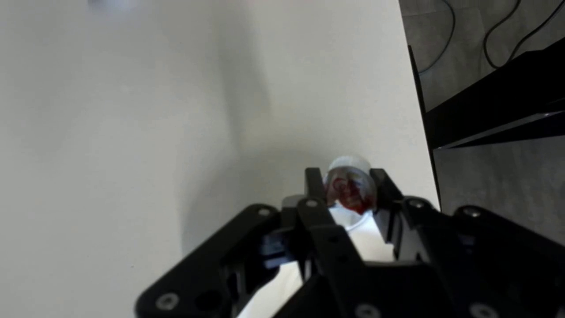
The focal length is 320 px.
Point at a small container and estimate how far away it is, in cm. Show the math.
Location: (350, 187)
Opposite edges: (342, 156), (358, 226)
Span in pixels = sqrt((358 - 342)^2 + (226 - 156)^2) = 72 px
Physical span: about 3.6 cm
Distance from the camera = focal length * physical span / span in pixels = 320 * 3.6 / 72 = 16.0 cm
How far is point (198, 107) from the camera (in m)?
0.269
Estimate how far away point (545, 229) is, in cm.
113.3
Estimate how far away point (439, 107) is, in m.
0.796
